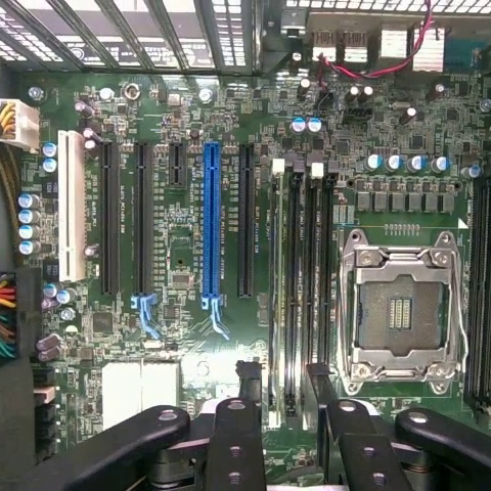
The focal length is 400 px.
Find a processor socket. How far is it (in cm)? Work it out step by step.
Pixel: (401, 322)
Endpoints: (403, 247), (403, 381)
Apparent size = 381 - 247 = 134 px
True size: about 8.3 cm
Depth = focal length * true size / apparent size = 400 * 8.3 / 134 = 24.8 cm
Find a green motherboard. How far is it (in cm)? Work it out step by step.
Pixel: (158, 115)
Endpoints: (284, 74), (295, 462)
Apparent size = sqrt((295 - 284)^2 + (462 - 74)^2) = 388 px
True size: about 24.1 cm
Depth = focal length * true size / apparent size = 400 * 24.1 / 388 = 24.8 cm
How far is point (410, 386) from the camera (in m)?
0.25
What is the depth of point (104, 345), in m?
0.25
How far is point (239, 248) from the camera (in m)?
0.24
